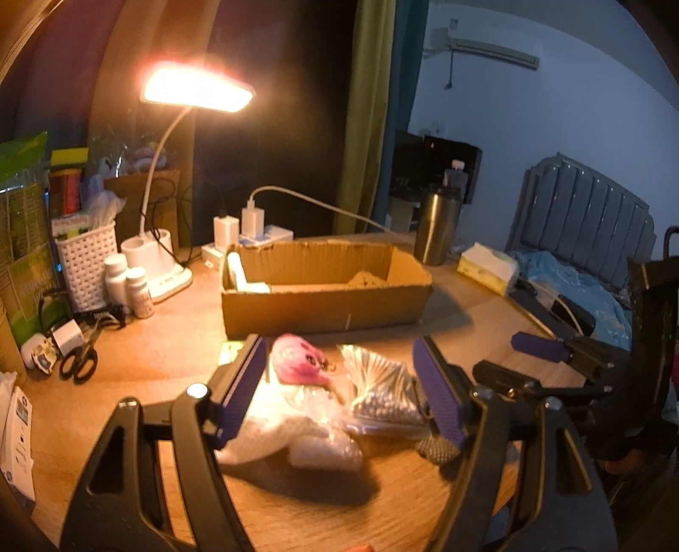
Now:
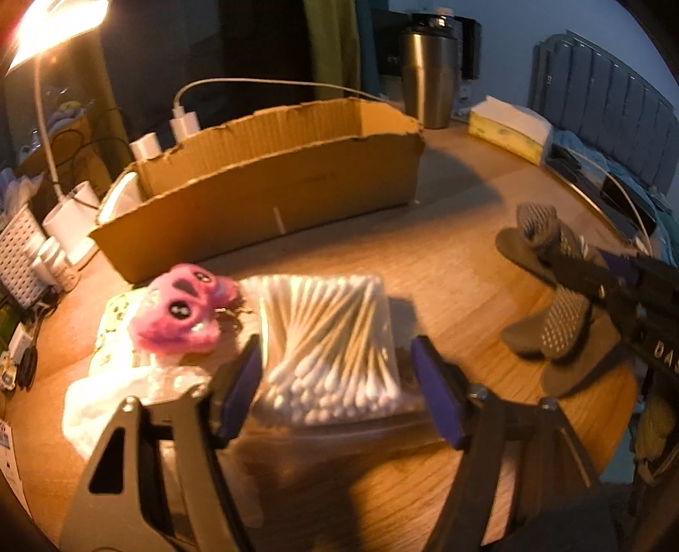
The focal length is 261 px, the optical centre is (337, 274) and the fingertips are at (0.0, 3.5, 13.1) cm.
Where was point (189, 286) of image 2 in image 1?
[308, 348]
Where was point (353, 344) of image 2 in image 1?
[397, 386]
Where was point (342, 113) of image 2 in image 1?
[380, 254]
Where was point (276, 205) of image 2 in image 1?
[350, 312]
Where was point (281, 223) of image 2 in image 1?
[348, 323]
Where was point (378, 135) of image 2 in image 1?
[413, 286]
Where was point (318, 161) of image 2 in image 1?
[380, 295]
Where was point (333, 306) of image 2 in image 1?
[388, 370]
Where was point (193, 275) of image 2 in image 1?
[305, 342]
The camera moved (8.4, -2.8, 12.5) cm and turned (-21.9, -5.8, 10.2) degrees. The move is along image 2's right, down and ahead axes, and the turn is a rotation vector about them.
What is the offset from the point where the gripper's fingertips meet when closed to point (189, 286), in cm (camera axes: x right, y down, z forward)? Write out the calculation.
In image 1: (308, 348)
Lens distortion: too large to triangulate
Estimated depth: about 12.7 cm
Right of the camera: about -8.2 cm
Down from the camera: about 0.7 cm
From the fingertips = (right, down, depth) - fingertips = (-8.2, 0.7, 12.7) - (0.0, 3.5, 13.1) = (-8.2, -2.8, -0.4) cm
Between the fingers? no
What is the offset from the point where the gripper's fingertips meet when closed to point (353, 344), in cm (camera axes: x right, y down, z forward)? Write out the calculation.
In image 1: (397, 386)
Lens distortion: too large to triangulate
Estimated depth: about 10.6 cm
Right of the camera = (x - centre x) * depth / focal length = (353 - 337) * 10.6 / 261 = 0.6 cm
Down from the camera = (y - centre y) * depth / focal length = (344 - 274) * 10.6 / 261 = 2.8 cm
From the fingertips = (right, down, depth) - fingertips = (0.6, 2.8, 10.6) - (0.0, 3.5, 13.1) = (0.6, -0.7, -2.5) cm
Between the fingers? maybe
